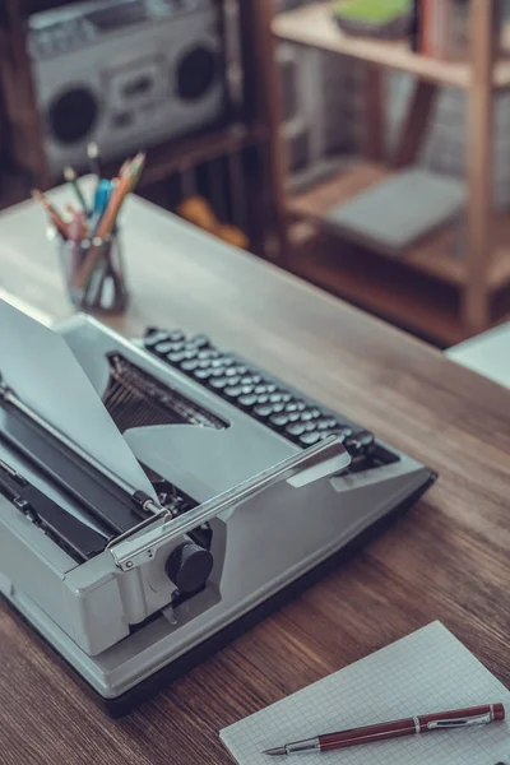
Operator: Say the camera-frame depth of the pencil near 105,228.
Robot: Around 1.90 m
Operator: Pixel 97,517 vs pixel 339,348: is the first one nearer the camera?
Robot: Yes
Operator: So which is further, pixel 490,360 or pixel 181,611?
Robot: Pixel 490,360
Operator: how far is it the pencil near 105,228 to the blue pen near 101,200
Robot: Around 0.04 m
